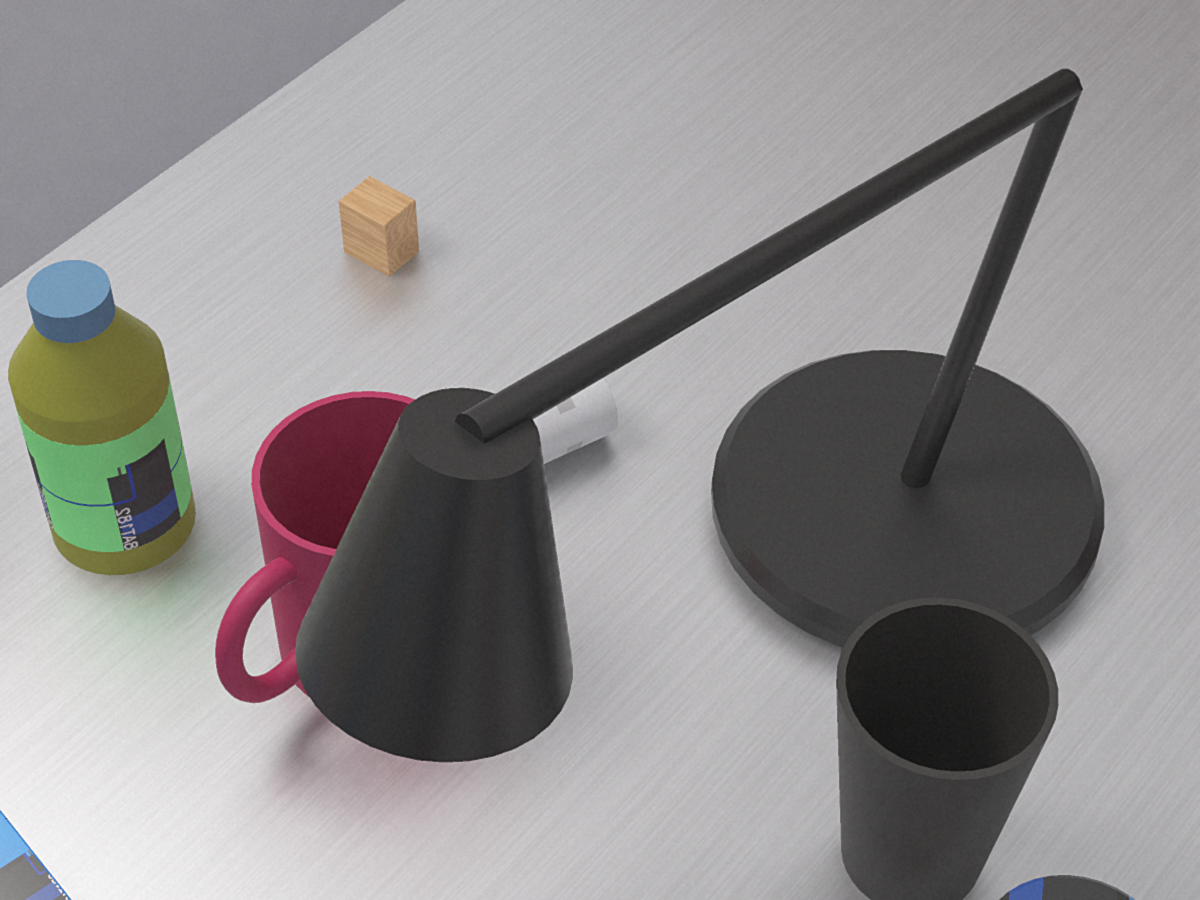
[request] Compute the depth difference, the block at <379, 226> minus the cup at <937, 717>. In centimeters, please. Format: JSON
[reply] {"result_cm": 19.1}
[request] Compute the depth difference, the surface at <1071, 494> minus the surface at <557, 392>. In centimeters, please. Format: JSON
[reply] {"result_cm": 25.8}
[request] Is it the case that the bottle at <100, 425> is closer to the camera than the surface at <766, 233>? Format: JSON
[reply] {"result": true}
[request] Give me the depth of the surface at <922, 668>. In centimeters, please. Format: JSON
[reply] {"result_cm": 77.1}
